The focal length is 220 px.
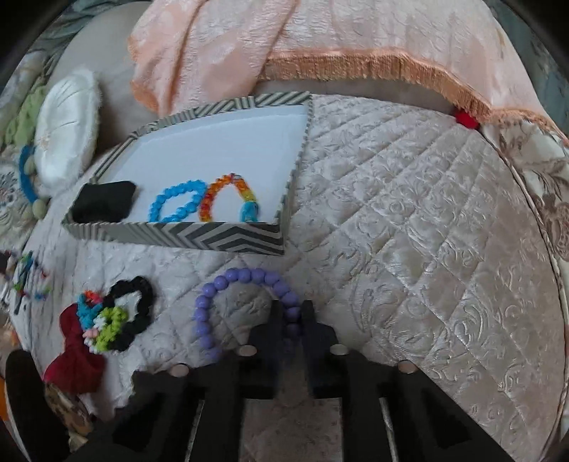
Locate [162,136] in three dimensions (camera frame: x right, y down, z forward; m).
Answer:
(-0.219, -0.204, 0.306)

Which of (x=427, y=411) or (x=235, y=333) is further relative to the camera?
(x=235, y=333)

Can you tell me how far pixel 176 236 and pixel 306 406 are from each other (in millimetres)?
139

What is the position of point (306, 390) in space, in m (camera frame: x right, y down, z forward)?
(0.011, 0.074, 0.099)

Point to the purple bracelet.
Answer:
(245, 280)

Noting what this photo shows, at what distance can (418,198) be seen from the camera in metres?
0.159

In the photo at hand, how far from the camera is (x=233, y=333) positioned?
0.123 meters

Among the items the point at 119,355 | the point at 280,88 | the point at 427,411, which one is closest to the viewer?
the point at 427,411

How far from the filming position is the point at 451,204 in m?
0.150

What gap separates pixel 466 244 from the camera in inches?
5.04

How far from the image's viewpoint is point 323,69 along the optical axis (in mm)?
262

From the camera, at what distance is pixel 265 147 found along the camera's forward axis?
0.221 meters

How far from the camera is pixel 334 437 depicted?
0.266 feet

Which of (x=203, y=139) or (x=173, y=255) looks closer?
(x=173, y=255)

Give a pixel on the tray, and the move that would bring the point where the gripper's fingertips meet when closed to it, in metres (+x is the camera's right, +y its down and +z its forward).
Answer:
(221, 238), offset (-0.043, -0.045, 0.008)

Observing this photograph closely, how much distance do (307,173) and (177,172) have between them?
0.502 ft

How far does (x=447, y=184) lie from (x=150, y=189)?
0.323 metres

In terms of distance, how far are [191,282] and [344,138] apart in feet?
0.698

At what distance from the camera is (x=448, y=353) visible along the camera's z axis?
0.093 m
